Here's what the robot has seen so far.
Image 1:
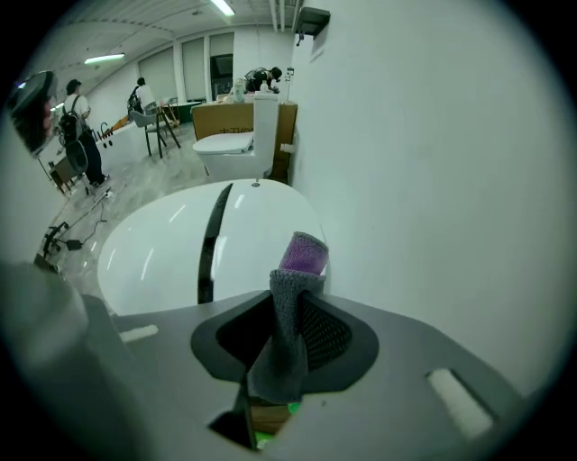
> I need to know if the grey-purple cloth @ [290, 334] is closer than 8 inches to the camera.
yep
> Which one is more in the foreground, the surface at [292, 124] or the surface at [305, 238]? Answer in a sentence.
For the surface at [292, 124] versus the surface at [305, 238], closer to the camera is the surface at [305, 238].
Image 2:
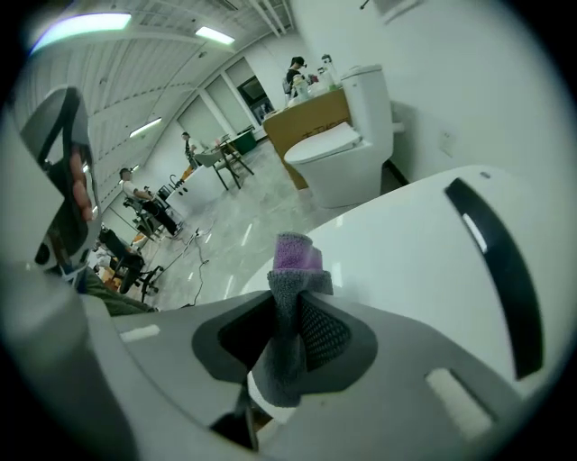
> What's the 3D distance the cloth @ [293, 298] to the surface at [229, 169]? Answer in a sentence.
In the real scene, the cloth @ [293, 298] and the surface at [229, 169] are separated by 88.7 inches, point to point.
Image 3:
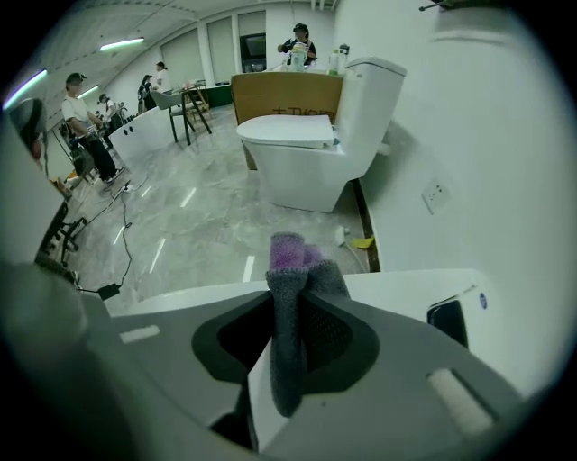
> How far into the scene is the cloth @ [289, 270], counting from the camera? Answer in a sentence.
The estimated depth of the cloth @ [289, 270] from the camera is 3.8 inches.
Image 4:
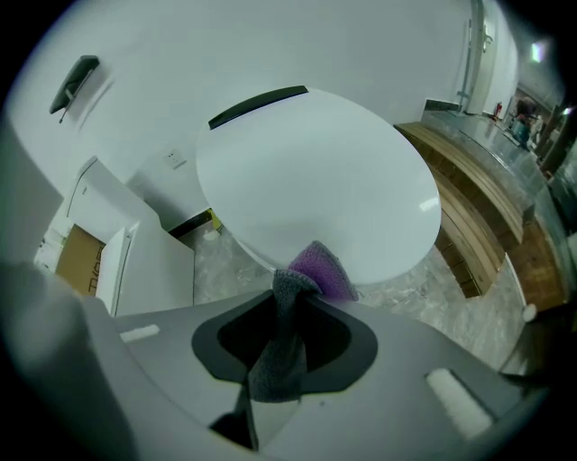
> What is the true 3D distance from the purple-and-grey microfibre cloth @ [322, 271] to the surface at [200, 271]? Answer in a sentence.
The estimated distance from the surface at [200, 271] to the purple-and-grey microfibre cloth @ [322, 271] is 32.3 inches.
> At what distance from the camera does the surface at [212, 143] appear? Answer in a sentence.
Relative to the camera, the surface at [212, 143] sits at a depth of 10.3 inches.
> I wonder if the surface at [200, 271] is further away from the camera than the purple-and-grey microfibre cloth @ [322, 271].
yep
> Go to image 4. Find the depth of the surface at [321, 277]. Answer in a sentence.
The surface at [321, 277] lies at roughly 4.0 inches from the camera.
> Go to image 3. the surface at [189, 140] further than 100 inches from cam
nope
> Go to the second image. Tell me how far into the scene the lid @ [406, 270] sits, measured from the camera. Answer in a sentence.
Relative to the camera, the lid @ [406, 270] sits at a depth of 5.6 inches.
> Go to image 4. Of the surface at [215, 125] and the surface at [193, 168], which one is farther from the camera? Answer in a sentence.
Of the surface at [193, 168] and the surface at [215, 125], the one with the larger depth is the surface at [193, 168].
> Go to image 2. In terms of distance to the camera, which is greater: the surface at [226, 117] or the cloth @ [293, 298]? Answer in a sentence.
In terms of distance to the camera, between the surface at [226, 117] and the cloth @ [293, 298] the larger belongs to the surface at [226, 117].
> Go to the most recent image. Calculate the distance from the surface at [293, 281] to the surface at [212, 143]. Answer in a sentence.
In the real scene, the surface at [293, 281] and the surface at [212, 143] are separated by 13.1 inches, point to point.
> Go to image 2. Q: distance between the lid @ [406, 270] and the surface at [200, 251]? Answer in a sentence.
The real-world distance between the lid @ [406, 270] and the surface at [200, 251] is approximately 68.5 inches.
